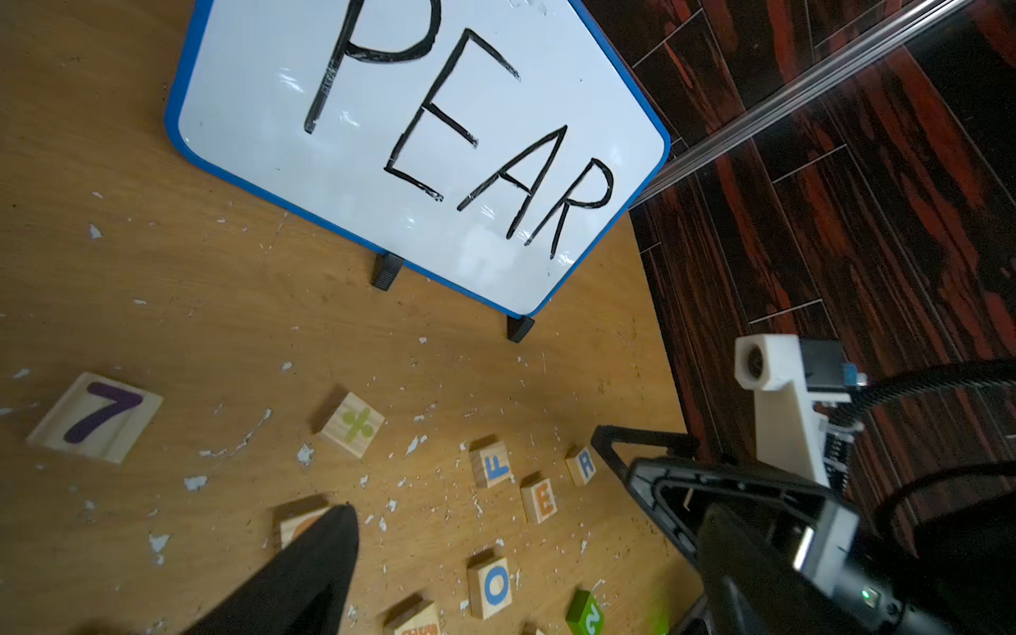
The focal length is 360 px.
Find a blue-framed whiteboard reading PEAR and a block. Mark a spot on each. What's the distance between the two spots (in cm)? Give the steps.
Blue-framed whiteboard reading PEAR: at (453, 128), depth ≈ 25.6 cm
Block: at (351, 428), depth ≈ 23.7 cm
Offset across the image ≈ 20.7 cm
Depth offset = 25.6 - 23.7 = 1.9 cm
Distance = √(offset across the image² + depth offset²) = √(20.7² + 1.9²) = 20.8 cm
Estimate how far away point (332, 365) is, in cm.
25.1
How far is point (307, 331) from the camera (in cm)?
24.7
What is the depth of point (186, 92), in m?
0.20
